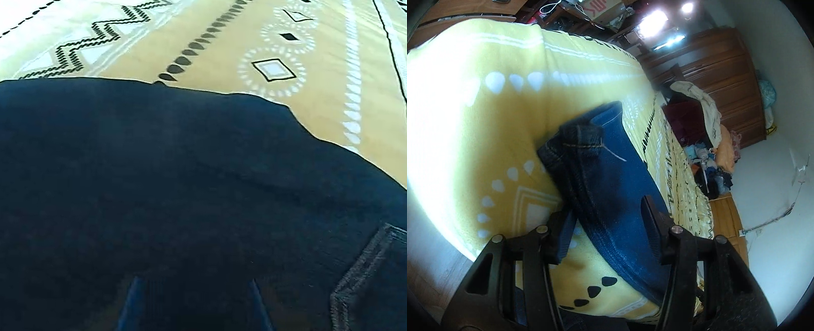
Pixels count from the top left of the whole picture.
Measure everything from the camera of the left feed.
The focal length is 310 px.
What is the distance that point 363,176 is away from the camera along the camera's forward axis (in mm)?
186

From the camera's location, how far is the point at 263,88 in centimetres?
29.3

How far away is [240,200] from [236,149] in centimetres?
3.8

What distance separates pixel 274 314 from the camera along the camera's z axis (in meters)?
0.08

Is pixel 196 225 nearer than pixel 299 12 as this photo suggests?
Yes

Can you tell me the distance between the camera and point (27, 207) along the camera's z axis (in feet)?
0.53

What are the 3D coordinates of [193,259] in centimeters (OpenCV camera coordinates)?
(-0.5, 4.6, 14.7)

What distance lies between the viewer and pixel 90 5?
1.453ft

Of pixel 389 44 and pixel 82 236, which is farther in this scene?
pixel 389 44

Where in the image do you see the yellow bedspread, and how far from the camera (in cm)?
(297, 19), 43.3 cm

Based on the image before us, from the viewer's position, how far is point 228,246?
0.15 metres

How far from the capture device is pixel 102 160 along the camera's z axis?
0.19 meters

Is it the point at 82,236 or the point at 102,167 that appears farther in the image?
the point at 102,167

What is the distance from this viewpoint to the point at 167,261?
0.14m

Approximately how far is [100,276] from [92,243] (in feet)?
0.06

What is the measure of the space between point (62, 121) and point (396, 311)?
0.820ft

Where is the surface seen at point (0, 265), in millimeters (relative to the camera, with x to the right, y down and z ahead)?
(-112, 52, 136)

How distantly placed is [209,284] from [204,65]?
0.786ft
